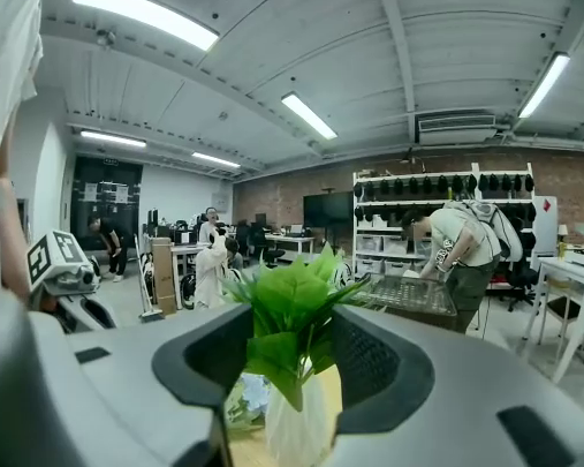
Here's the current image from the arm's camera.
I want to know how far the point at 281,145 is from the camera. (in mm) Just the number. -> 3813
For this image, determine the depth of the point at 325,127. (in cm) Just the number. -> 231.9
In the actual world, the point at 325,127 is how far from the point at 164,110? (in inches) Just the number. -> 105.3
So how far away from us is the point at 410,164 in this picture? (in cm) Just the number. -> 251.2
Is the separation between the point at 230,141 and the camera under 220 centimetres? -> No
